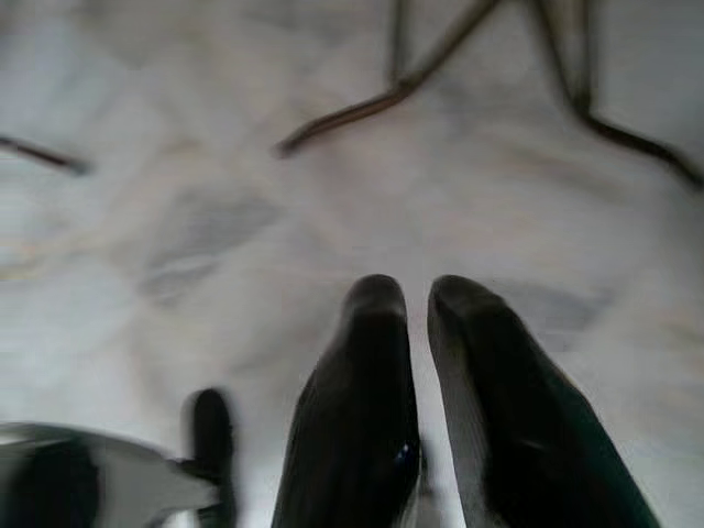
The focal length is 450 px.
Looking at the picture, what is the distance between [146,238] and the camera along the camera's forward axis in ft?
2.552

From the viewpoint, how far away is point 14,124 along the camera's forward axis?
0.862m

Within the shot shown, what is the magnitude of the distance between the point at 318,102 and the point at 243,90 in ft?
0.473

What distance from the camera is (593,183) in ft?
2.517

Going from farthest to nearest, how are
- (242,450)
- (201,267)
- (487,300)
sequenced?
(201,267) > (242,450) > (487,300)

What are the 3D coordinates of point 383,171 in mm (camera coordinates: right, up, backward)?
(59, 154, -764)

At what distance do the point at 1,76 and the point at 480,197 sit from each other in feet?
3.212

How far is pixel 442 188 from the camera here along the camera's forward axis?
2.511ft

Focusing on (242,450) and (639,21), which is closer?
(242,450)

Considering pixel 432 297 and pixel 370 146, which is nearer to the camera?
pixel 432 297

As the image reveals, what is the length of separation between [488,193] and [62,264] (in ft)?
2.527

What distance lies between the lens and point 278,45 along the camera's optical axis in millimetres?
816

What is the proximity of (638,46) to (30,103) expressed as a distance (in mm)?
1175

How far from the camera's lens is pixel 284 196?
761 mm

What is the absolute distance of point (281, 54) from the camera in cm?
81.2

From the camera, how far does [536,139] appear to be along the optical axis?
0.780 m

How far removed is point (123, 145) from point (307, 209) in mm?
377

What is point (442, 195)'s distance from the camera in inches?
30.04

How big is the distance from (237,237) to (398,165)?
30.6 cm

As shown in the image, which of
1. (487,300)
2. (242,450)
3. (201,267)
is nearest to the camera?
(487,300)

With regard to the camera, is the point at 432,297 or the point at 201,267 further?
the point at 201,267

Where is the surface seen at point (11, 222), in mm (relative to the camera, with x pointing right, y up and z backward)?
(-631, 70, -820)

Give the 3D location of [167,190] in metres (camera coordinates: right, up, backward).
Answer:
(-0.326, 0.124, -0.790)
